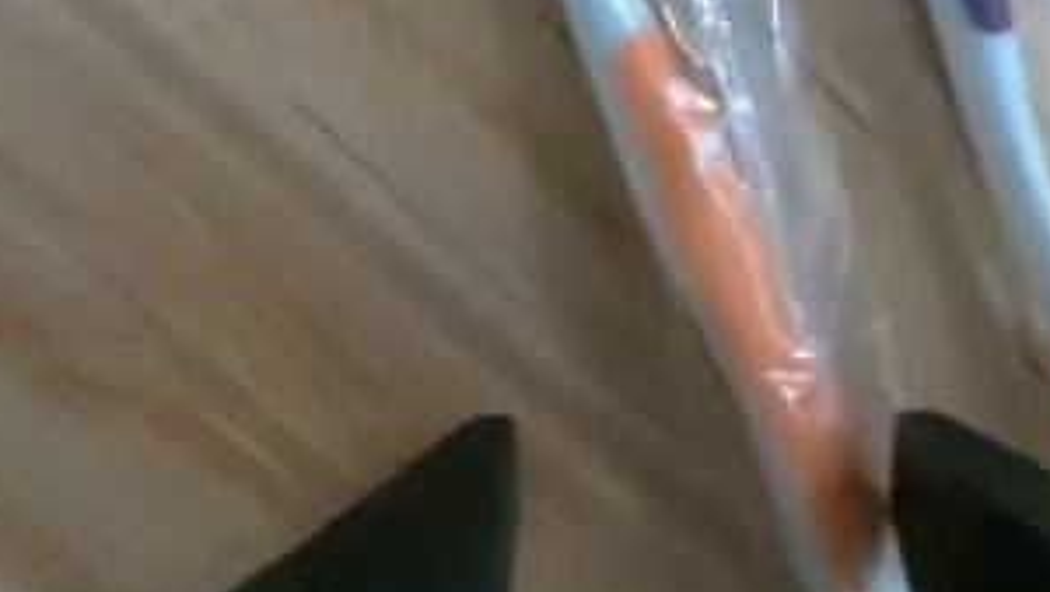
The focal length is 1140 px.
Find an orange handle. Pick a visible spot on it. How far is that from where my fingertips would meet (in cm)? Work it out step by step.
Where the fingertips would meet: pixel (724, 452), depth ~ 10.9 cm
Orange handle: pixel (705, 201), depth ~ 9.8 cm
Ahead = object depth - fingertip depth = 9.8 - 10.9 = -1.1 cm
Right of the fingertips ~ -0.3 cm
Down from the fingertips ~ -2.3 cm
Total distance = sqrt(ahead**2 + right**2 + down**2) = sqrt((-1.1)**2 + (-0.3)**2 + (-2.3)**2) = 2.6 cm
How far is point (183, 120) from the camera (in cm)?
9.7
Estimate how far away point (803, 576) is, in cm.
11.1
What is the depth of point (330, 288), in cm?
10.2
